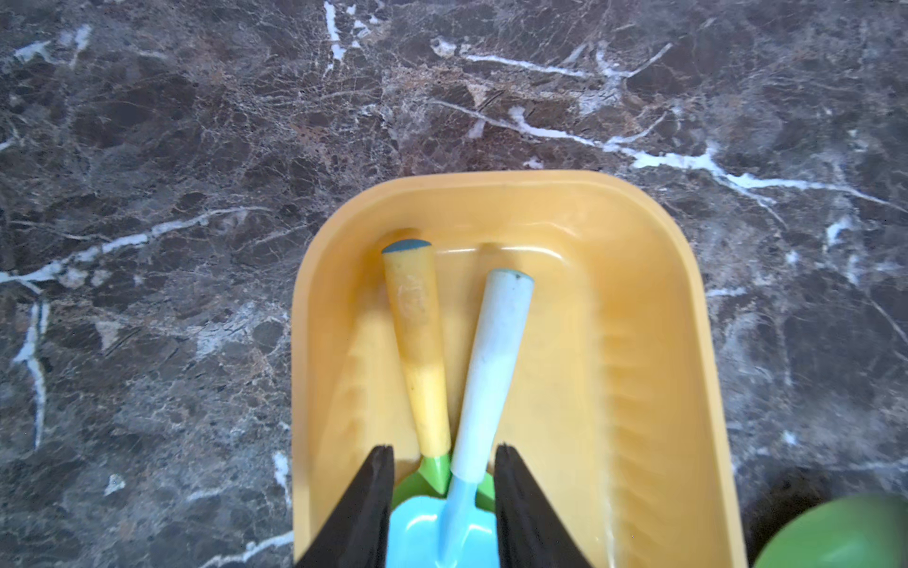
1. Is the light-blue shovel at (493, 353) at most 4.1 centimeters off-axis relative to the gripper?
Yep.
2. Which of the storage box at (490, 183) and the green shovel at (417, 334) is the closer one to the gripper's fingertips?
The green shovel.
